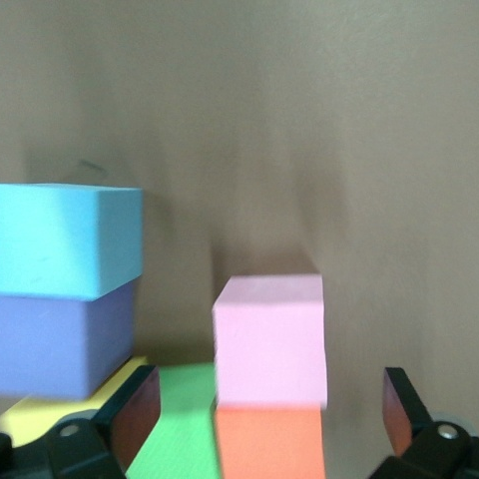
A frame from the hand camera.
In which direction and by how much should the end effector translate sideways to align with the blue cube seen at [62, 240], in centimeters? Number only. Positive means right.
-10.9

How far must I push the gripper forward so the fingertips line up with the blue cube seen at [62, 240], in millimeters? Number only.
38

